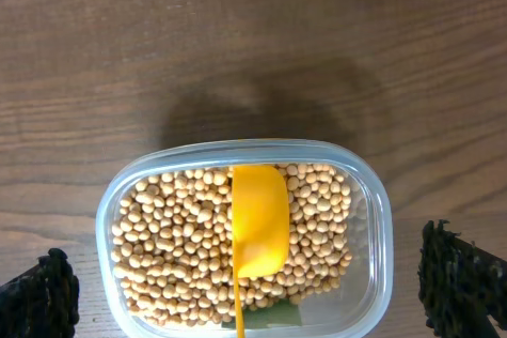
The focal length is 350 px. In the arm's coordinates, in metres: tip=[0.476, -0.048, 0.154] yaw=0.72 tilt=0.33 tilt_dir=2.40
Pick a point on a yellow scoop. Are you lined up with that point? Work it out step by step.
Yellow scoop: at (259, 218)
Where the gripper would land: (242, 191)
Gap right in the image ≈ 0.010 m
Gap up in the image ≈ -0.016 m
Image right, in the arm's axes = (cos(yaw), sin(yaw)) = (cos(0.72), sin(0.72)) = (0.752, 0.659)
Image up, in the arm's axes = (-sin(yaw), cos(yaw)) = (-0.659, 0.752)
Move = gap right * image right + gap up * image up = 0.010 * (0.752, 0.659) + (-0.016) * (-0.659, 0.752) = (0.018, -0.005) m
Target = tip + move = (0.476, -0.048) + (0.018, -0.005) = (0.494, -0.053) m
Length of the move = sqrt(0.018^2 + (-0.005)^2) = 0.019 m
Lined up (within 0.02 m)? 0.019 < 0.02, so yes
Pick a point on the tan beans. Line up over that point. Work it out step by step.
Tan beans: at (185, 235)
Where the gripper would land: (242, 191)
Gap right in the image ≈ -0.032 m
Gap up in the image ≈ -0.028 m
Image right, in the arm's axes = (cos(yaw), sin(yaw)) = (cos(0.72), sin(0.72)) = (0.752, 0.659)
Image up, in the arm's axes = (-sin(yaw), cos(yaw)) = (-0.659, 0.752)
Move = gap right * image right + gap up * image up = -0.032 * (0.752, 0.659) + (-0.028) * (-0.659, 0.752) = (-0.006, -0.042) m
Target = tip + move = (0.476, -0.048) + (-0.006, -0.042) = (0.470, -0.090) m
Length of the move = sqrt((-0.006)^2 + (-0.042)^2) = 0.042 m
Lined up before moving (within 0.02 m)? 0.042 >= 0.02, so no
